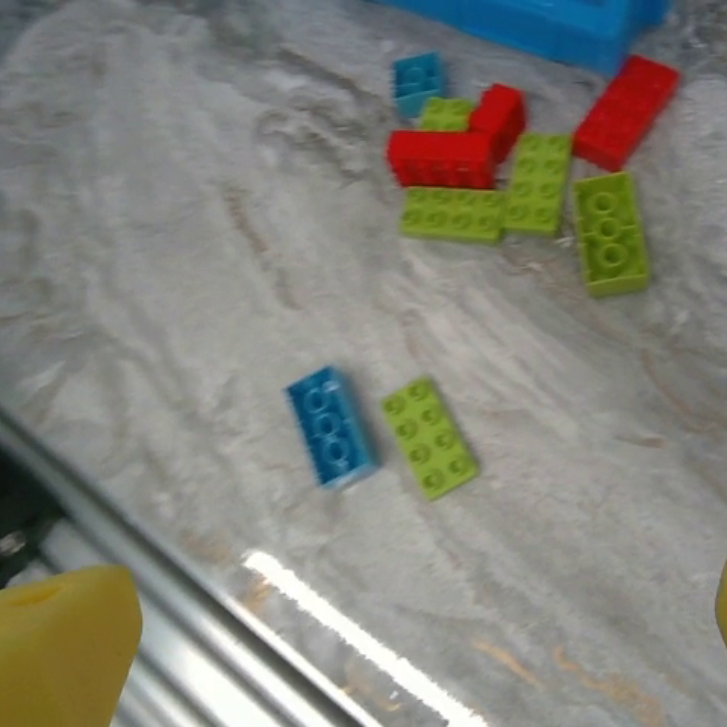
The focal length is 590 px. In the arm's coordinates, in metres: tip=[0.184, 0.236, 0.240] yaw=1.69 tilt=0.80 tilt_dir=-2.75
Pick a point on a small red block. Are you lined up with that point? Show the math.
Small red block: at (620, 120)
Spot straight below the gripper: (544, 569)
Error right in the picture ≈ 0.064 m
Error up in the picture ≈ 0.243 m
Picture right, in the arm's axes = (cos(yaw), sin(yaw)) = (cos(1.69), sin(1.69)) = (-0.119, 0.993)
Picture up, in the arm's axes = (-sin(yaw), cos(yaw)) = (-0.993, -0.119)
Move = error right × picture right + error up × picture up = 0.064 × (-0.119, 0.993) + 0.243 × (-0.993, -0.119) = (-0.249, 0.035) m
Goal = tip + move = (0.184, 0.236) + (-0.249, 0.035) = (-0.065, 0.271) m
Distance to move = √((-0.249)² + 0.035²) = 0.251 m
Lined up (within 0.02 m)? 0.251 ≥ 0.02, so no
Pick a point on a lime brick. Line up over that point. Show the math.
Lime brick: at (435, 450)
Spot straight below the gripper: (544, 569)
Error right in the picture ≈ -0.054 m
Error up in the picture ≈ 0.063 m
Picture right, in the arm's axes = (cos(yaw), sin(yaw)) = (cos(1.69), sin(1.69)) = (-0.119, 0.993)
Picture up, in the arm's axes = (-sin(yaw), cos(yaw)) = (-0.993, -0.119)
Move = error right × picture right + error up × picture up = -0.054 × (-0.119, 0.993) + 0.063 × (-0.993, -0.119) = (-0.056, -0.061) m
Goal = tip + move = (0.184, 0.236) + (-0.056, -0.061) = (0.128, 0.175) m
Distance to move = √((-0.056)² + (-0.061)²) = 0.083 m
Already lined up (within 0.02 m)? 0.083 ≥ 0.02, so no
